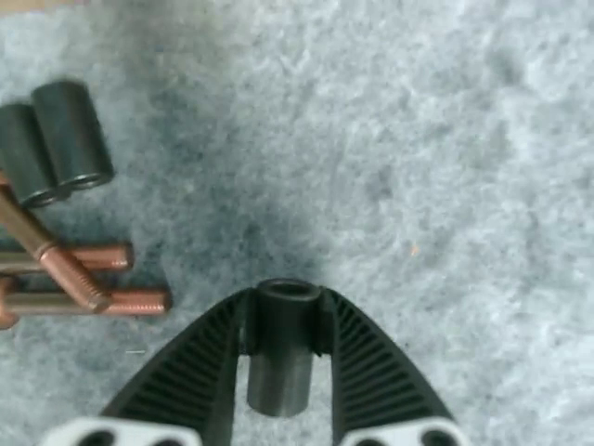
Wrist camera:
Relative to the camera, the spot at pixel <568, 116> sits at a depth of 119 millimeters.
Relative to the camera, the spot at pixel <505, 413> sits at a depth of 128 millimeters.
Relative to the camera, the spot at pixel <315, 252> sits at a depth of 137 millimeters.
Relative to the camera, the spot at pixel <472, 375> sits at a depth of 129 millimeters.
Relative to the camera, the spot at pixel <173, 147> sits at a depth of 146 millimeters.
Relative to the camera, the spot at pixel <42, 378> sits at a depth of 164 millimeters.
The spot at pixel <505, 413> lies at a distance from the spot at pixel <173, 147> of about 137 millimeters.
The real-world distance between the spot at pixel <568, 116> and the spot at pixel <315, 252> is approximately 84 millimeters.
